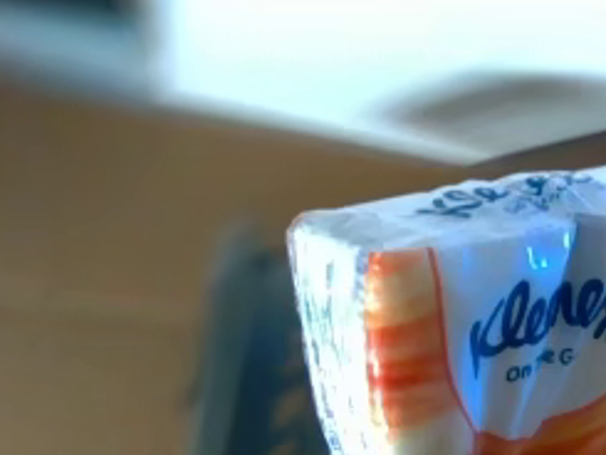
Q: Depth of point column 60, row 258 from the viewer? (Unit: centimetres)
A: 88.0
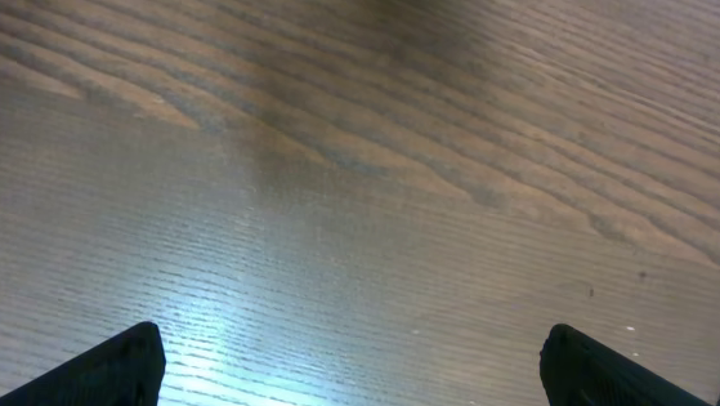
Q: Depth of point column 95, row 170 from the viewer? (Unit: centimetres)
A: 21.6
